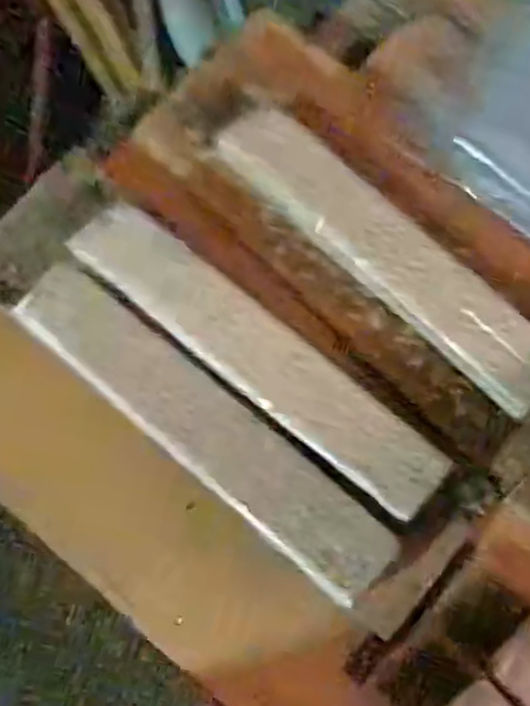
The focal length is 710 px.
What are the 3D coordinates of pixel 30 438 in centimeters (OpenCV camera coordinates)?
(-21.0, 8.7, 70.0)

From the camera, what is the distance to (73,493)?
70.0 cm

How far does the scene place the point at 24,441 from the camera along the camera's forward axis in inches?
27.53

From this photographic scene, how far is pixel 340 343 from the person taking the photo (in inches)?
26.45

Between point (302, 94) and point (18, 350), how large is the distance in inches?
14.82

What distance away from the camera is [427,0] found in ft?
2.70

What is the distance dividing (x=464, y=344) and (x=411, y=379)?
0.06 m

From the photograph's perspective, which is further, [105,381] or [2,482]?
[2,482]

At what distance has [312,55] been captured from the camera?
0.80 metres

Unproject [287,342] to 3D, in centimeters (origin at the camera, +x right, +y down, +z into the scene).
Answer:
(2.3, -0.3, 62.6)

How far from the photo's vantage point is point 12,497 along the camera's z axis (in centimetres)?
69.1

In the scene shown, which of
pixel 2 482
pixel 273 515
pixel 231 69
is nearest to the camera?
pixel 273 515

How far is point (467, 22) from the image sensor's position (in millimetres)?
792

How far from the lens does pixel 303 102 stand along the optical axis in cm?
77.8

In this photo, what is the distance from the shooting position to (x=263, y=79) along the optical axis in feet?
2.59

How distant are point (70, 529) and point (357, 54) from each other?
0.56 meters

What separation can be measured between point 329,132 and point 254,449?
0.35 metres

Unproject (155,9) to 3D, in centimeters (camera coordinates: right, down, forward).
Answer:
(-16.0, -53.4, 131.1)

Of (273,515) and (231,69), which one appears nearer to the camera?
(273,515)

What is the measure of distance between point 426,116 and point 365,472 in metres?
0.39

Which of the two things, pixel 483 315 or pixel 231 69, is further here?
pixel 231 69

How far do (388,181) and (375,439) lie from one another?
291mm

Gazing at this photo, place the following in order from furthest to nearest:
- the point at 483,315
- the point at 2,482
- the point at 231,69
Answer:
the point at 231,69 → the point at 2,482 → the point at 483,315
